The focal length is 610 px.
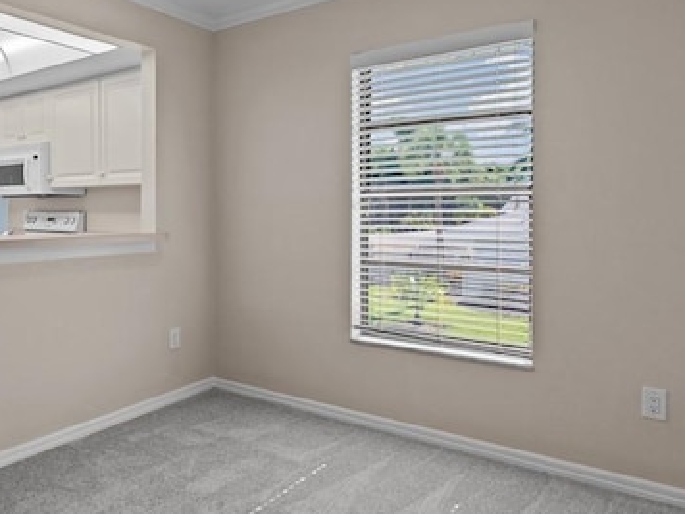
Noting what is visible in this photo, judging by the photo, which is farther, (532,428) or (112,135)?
(112,135)

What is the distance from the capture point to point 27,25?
2.88 m

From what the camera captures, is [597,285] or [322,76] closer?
[597,285]

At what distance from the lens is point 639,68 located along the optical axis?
8.73ft

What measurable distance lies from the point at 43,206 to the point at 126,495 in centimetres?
298

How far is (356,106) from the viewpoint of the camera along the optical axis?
339 cm

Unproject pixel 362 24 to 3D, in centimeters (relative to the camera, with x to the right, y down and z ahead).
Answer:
(10, -127, 333)

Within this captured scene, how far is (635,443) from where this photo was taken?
277 cm

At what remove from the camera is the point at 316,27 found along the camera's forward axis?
348 cm

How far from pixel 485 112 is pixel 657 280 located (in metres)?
1.03

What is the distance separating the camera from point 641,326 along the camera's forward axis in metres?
2.73

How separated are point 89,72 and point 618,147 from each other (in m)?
3.27

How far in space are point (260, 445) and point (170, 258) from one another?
4.12 ft

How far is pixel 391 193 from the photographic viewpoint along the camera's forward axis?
3.33 m

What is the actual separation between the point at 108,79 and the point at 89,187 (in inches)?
34.1

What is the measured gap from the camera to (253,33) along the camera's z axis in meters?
3.70

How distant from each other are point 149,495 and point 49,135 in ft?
9.63

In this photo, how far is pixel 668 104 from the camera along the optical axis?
2.62m

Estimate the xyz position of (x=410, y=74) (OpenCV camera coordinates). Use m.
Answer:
(0.34, -0.96, 3.24)

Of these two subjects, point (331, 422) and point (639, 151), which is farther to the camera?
point (331, 422)

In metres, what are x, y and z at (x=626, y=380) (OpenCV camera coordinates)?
(1.16, 0.51, 2.78)
